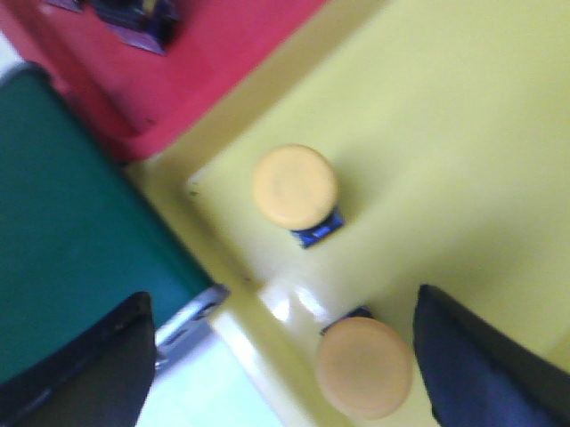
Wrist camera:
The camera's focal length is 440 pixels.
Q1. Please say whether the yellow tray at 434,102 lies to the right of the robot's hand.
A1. yep

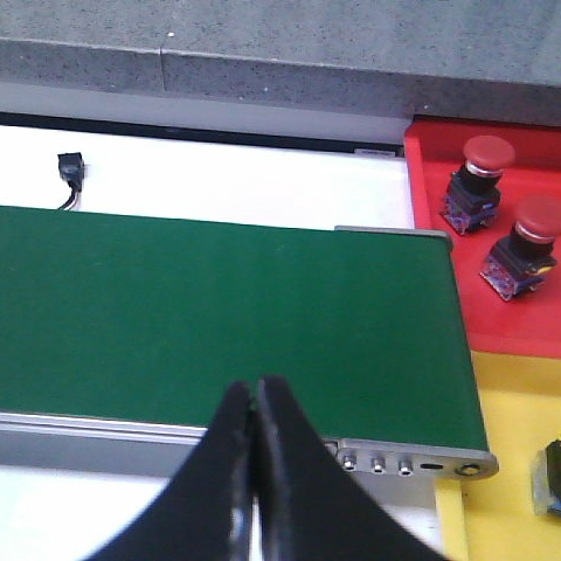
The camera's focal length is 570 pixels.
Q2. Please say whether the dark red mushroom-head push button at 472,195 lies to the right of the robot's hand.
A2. yep

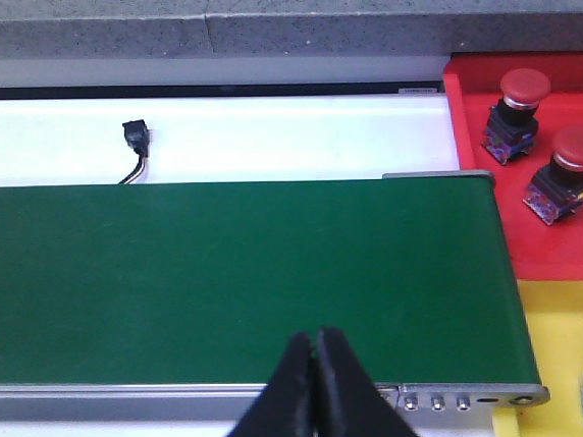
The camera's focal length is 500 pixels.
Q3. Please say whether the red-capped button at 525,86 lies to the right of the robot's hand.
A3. yep

